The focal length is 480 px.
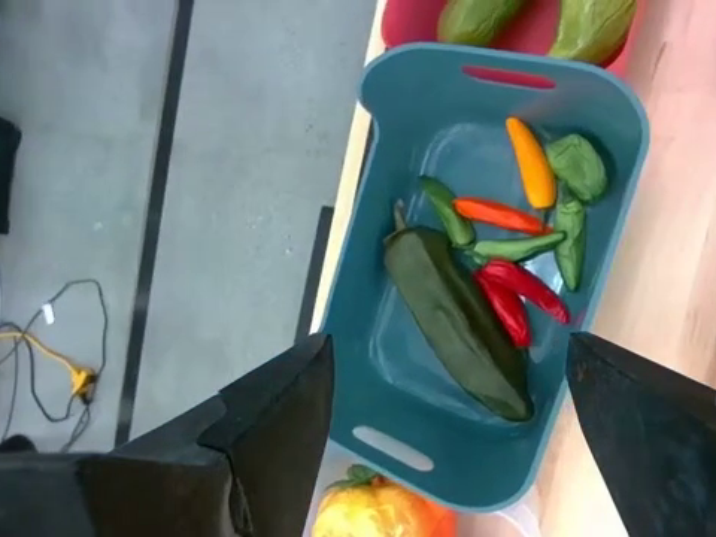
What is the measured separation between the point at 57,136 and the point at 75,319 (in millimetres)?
696

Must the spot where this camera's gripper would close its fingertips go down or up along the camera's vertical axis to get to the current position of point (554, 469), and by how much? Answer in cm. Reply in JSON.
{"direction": "down", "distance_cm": 9.5}

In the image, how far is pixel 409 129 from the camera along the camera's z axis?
0.930 feet

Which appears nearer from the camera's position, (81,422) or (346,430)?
(346,430)

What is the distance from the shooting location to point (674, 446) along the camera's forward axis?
0.214ft

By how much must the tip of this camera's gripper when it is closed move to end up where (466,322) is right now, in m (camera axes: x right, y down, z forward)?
(0.039, 0.010, 0.156)

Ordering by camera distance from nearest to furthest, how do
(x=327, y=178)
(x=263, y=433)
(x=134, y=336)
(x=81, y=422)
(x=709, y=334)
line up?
(x=263, y=433)
(x=709, y=334)
(x=327, y=178)
(x=134, y=336)
(x=81, y=422)

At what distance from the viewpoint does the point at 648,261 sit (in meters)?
0.246

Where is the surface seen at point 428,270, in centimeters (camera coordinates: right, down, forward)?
(4.1, 0.1, 27.4)

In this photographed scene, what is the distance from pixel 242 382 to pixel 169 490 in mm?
34

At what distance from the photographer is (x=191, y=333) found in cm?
154.8

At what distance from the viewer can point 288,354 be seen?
0.095 m

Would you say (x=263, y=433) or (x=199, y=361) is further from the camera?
(x=199, y=361)

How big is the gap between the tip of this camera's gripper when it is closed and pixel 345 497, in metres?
0.179

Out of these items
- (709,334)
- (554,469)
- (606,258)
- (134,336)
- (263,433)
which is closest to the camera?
(263,433)

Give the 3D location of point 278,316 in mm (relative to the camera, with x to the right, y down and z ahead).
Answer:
(-219, 136, 1384)

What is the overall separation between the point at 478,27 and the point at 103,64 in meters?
1.911

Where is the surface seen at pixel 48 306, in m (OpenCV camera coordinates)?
(-1.148, 0.143, 1.912)

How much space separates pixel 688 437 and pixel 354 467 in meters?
0.221

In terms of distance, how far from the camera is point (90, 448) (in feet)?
5.782

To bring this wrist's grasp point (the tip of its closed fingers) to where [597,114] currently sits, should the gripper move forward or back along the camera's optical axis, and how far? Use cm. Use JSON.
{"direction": "forward", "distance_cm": 11.1}

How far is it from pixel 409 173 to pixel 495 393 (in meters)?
0.141

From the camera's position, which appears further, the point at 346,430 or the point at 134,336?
the point at 134,336

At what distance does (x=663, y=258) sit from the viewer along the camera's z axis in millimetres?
242

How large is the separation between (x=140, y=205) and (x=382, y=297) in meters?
1.567

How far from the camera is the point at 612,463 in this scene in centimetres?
8.3

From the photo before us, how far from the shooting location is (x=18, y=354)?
1992 millimetres
